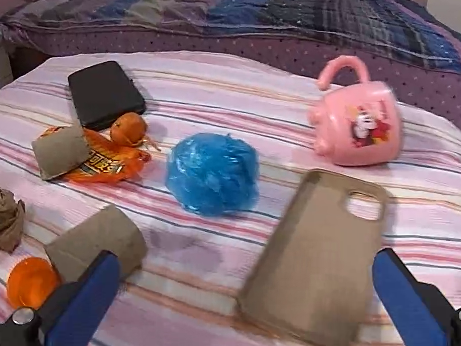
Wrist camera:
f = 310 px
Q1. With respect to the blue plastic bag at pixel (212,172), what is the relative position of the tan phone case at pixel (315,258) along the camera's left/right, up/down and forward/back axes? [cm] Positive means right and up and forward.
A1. (+6.8, -5.7, -0.9)

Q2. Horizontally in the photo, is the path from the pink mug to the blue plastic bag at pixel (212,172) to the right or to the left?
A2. left

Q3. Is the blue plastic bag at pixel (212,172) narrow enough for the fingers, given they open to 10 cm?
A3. Yes.

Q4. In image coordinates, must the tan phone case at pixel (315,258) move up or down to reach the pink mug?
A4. up

